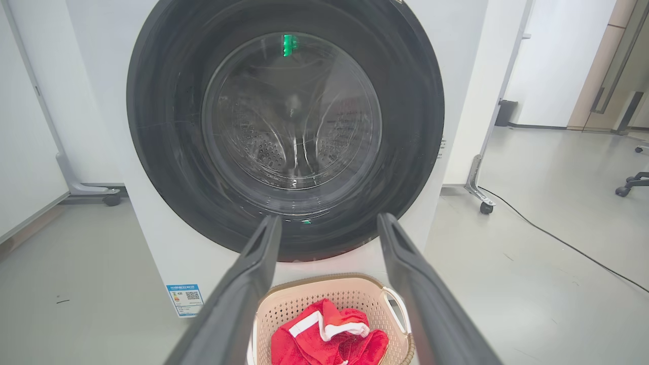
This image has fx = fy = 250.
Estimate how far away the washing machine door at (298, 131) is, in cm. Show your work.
Actual span ≈ 38.1 cm
Edges: (130, 131), (441, 131)
Span in pixels = 441 - 130 = 311 px
Depth = focal length * actual span / span in pixels = 250 * 38.1 / 311 = 30.6 cm
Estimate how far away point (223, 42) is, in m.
0.285
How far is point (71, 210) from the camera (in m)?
0.805
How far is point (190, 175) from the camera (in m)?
0.327
